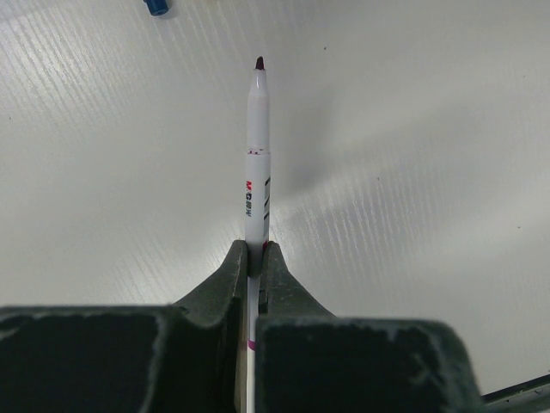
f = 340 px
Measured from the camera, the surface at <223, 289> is 0.091 m away.
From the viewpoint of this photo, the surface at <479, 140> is 0.192 m away.
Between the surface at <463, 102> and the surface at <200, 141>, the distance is 0.146 m.
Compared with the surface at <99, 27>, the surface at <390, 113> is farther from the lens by 0.025 m.
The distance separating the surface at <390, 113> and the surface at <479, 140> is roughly 0.058 m.
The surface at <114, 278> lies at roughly 0.198 m from the camera.
